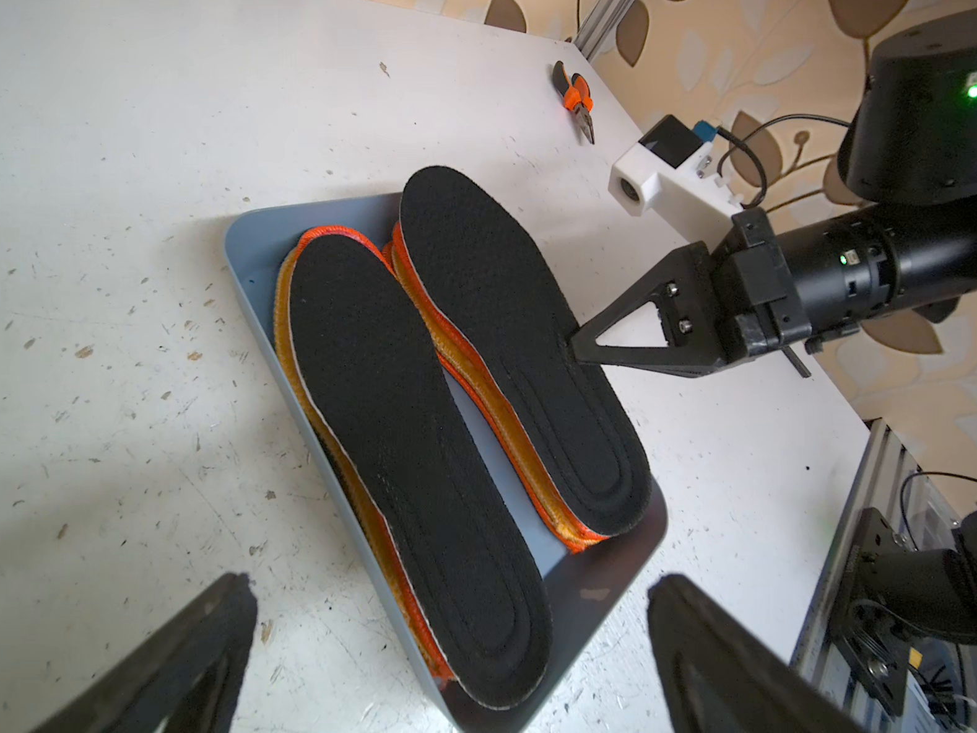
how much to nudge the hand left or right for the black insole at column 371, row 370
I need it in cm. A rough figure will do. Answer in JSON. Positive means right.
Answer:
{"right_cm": -4}
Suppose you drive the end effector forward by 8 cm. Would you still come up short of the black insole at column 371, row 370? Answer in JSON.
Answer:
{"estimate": true}
